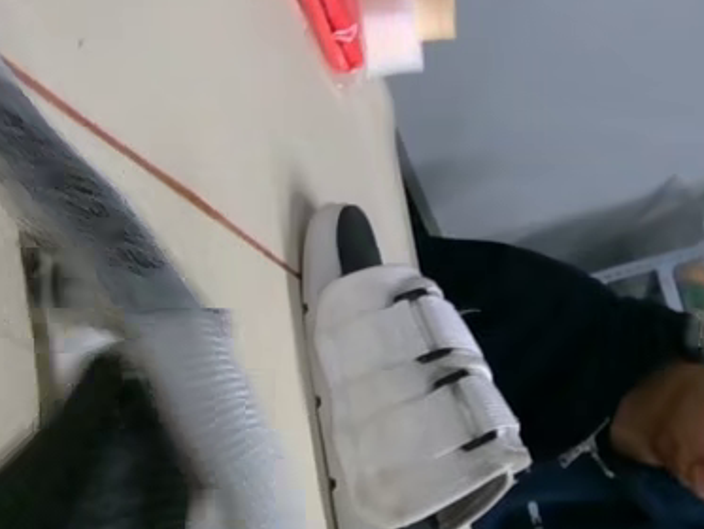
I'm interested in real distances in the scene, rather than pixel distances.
The distance of the spot at pixel <352, 318> from the spot at pixel <19, 303> is about 176 millimeters.
The distance of the spot at pixel <623, 376> from the spot at pixel <325, 282> is about 676 millimeters.
The distance of the spot at pixel <533, 354> from the spot at pixel <359, 76> is about 493 millimeters.
The distance from the camera to the spot at pixel <352, 318> is 305 millimeters.
The spot at pixel <608, 380> has a depth from the camera of 888 millimeters.
Looking through the camera, the spot at pixel <533, 354> is about 901 millimeters away.
Comparing how far the spot at pixel <359, 76> and the spot at pixel <623, 376> are from the camera, the farther is the spot at pixel <623, 376>.
